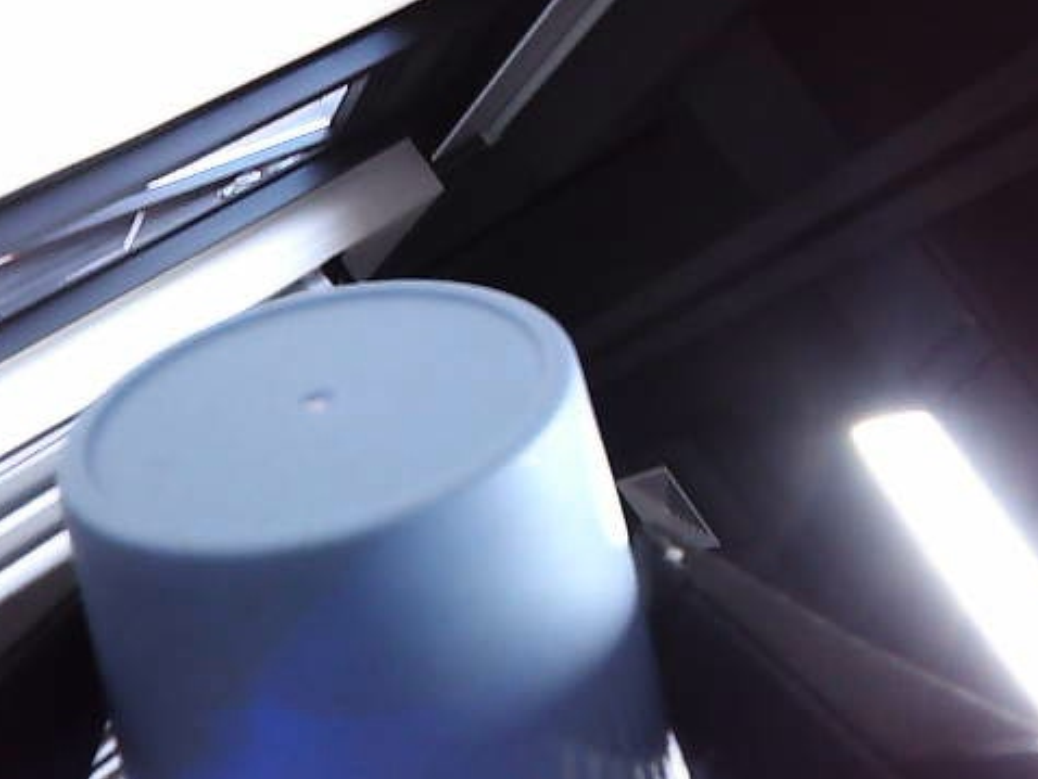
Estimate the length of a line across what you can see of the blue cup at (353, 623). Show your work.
True size: about 5.7 cm
Opposite edges: (105, 682), (635, 557)
Apparent size = sqrt((635 - 105)^2 + (682 - 557)^2) = 545 px
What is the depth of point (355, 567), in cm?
8.6
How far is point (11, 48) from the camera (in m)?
1.177
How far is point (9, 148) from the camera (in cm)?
134.7
